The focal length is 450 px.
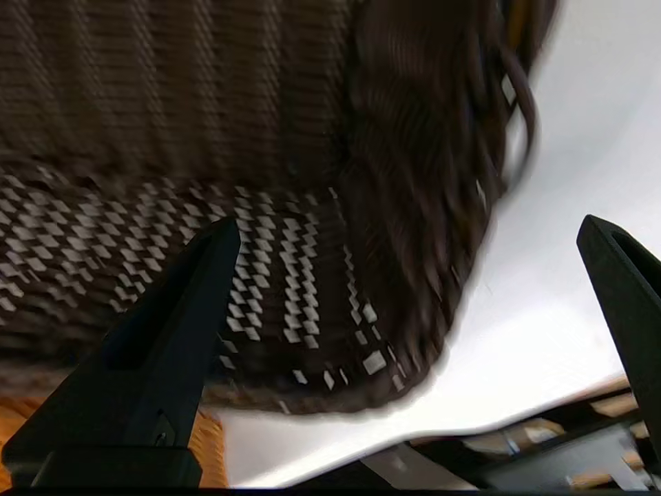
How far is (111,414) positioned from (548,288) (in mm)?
252

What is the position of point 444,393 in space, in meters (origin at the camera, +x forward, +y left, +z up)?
(0.289, -0.075, -0.096)

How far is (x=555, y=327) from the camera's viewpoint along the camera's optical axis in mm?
270

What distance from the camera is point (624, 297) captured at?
3.95 inches

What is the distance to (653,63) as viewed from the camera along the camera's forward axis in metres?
0.21

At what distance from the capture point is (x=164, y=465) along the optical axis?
6.2 centimetres

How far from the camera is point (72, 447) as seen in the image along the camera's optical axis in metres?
0.06

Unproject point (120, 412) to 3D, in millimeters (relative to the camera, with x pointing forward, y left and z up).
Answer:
(70, 34, -27)

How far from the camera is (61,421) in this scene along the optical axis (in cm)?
6.8

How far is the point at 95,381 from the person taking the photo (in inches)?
2.94

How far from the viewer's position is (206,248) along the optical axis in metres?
0.11

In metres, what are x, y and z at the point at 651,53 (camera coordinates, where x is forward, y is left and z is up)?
(0.212, -0.158, 0.096)

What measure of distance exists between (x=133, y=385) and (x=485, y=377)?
258 millimetres

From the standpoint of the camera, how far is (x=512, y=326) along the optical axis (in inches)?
10.57

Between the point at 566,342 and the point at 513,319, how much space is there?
44mm
